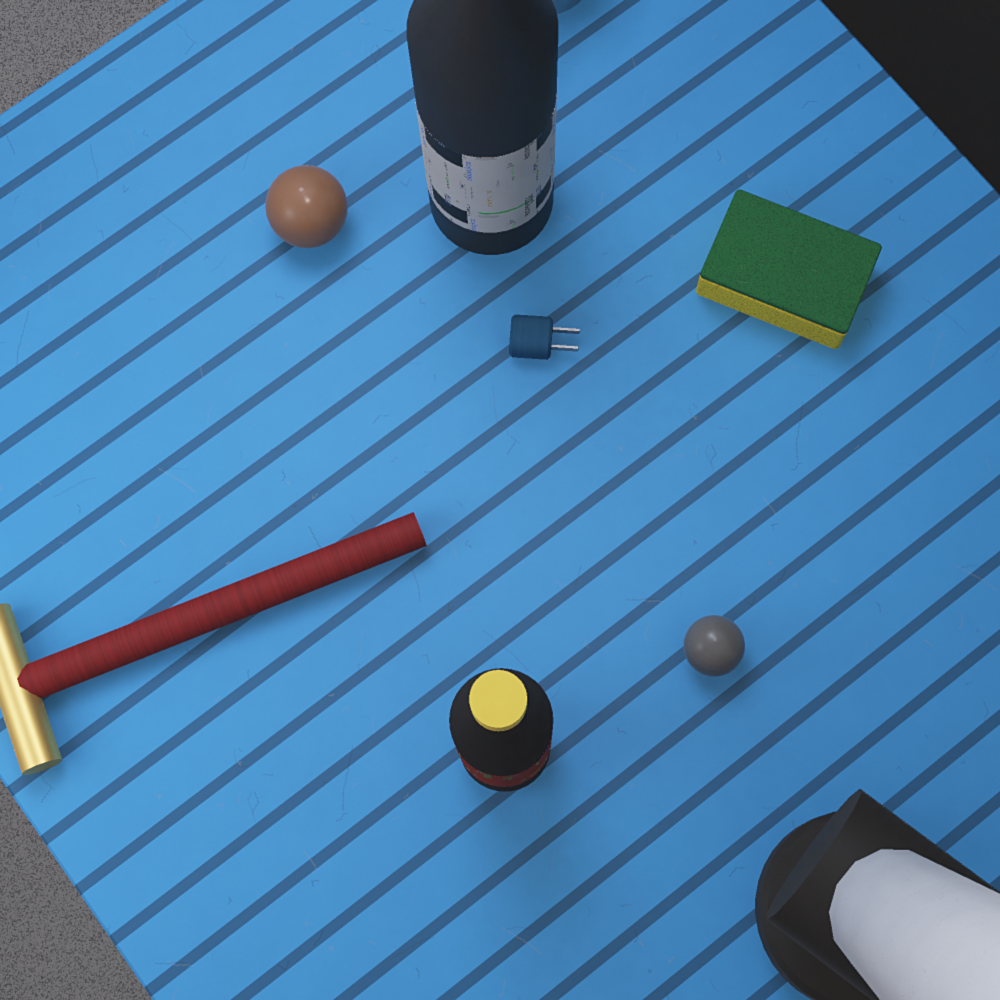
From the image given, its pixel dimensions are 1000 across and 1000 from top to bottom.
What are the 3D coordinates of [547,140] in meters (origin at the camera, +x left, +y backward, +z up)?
(-0.030, -1.067, 0.226)

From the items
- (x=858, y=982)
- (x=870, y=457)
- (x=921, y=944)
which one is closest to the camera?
(x=921, y=944)

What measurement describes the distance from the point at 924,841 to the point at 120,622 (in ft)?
1.75

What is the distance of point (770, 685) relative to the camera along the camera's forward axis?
1.11m

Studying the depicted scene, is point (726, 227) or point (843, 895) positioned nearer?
point (843, 895)

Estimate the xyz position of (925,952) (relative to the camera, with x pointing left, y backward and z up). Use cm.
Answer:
(-15.5, -61.6, -16.5)

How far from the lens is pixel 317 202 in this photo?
45.07 inches

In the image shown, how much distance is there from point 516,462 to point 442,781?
22.0 centimetres

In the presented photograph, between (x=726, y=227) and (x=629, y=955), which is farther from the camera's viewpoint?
(x=726, y=227)

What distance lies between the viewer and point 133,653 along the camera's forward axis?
3.622 feet

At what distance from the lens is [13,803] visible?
6.317 feet

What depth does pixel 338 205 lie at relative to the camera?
1156 millimetres

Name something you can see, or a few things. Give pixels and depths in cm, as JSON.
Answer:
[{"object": "hammer", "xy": [172, 631], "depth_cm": 110.4}]

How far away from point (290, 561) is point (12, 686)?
195mm

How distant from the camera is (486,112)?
98.3 cm

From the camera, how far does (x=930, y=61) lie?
59.53 inches

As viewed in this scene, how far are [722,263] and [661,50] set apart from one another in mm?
187

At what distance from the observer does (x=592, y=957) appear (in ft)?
3.52
